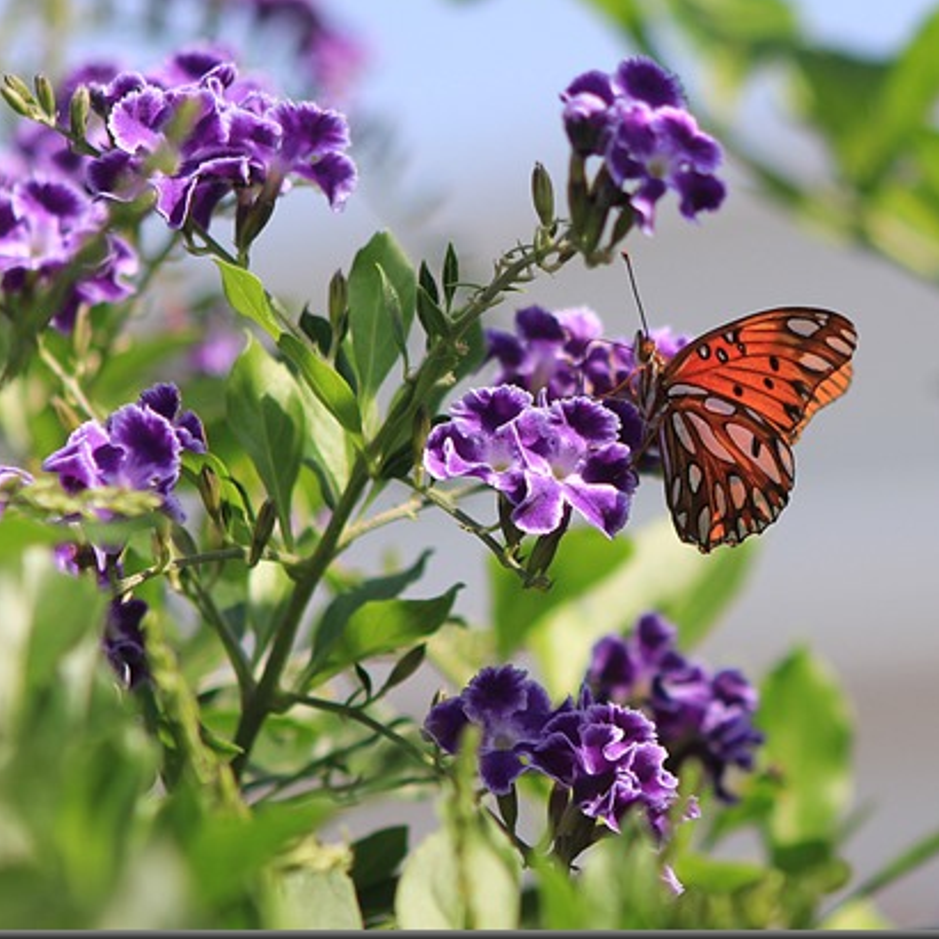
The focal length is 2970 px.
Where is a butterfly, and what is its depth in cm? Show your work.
Location: (738, 415)
Endpoints: (676, 532), (802, 308)
Size in pixels = √((802 − 676)² + (532 − 308)²) = 257 px
Actual size ≈ 4.8 cm
Distance = focal length × actual size ÷ size in pixels = 2970 × 4.8 ÷ 257 = 55.5 cm
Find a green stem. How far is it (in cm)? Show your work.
Location: (292, 621)
Endpoints: (234, 775), (363, 459)
Size in pixels = √((363 − 234)² + (775 − 459)²) = 341 px
Actual size ≈ 5.1 cm
Distance = focal length × actual size ÷ size in pixels = 2970 × 5.1 ÷ 341 = 44.4 cm
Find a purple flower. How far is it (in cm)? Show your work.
Location: (216, 145)
Endpoints: (108, 136), (346, 154)
Size in pixels = √((346 − 108)² + (154 − 136)²) = 239 px
Actual size ≈ 3.7 cm
Distance = focal length × actual size ÷ size in pixels = 2970 × 3.7 ÷ 239 = 46.0 cm
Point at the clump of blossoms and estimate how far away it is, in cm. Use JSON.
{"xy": [79, 470], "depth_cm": 43.5}
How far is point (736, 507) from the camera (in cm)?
52.9
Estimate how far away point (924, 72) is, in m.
0.775
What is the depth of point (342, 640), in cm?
46.3
